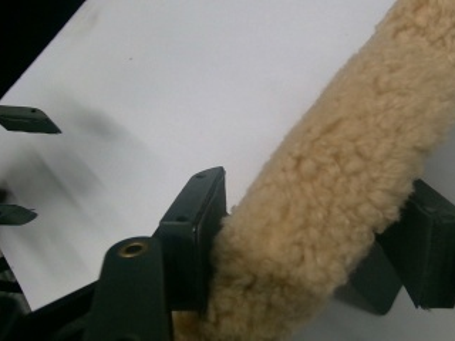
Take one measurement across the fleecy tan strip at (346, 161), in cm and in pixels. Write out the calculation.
True size ≈ 3.5 cm
Edge pixels: (298, 125), (402, 203)
Size in the image = sqrt((402 - 298)^2 + (203 - 125)^2) = 130 px
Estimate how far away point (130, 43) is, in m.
0.317
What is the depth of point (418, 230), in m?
0.076
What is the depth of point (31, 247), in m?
0.268
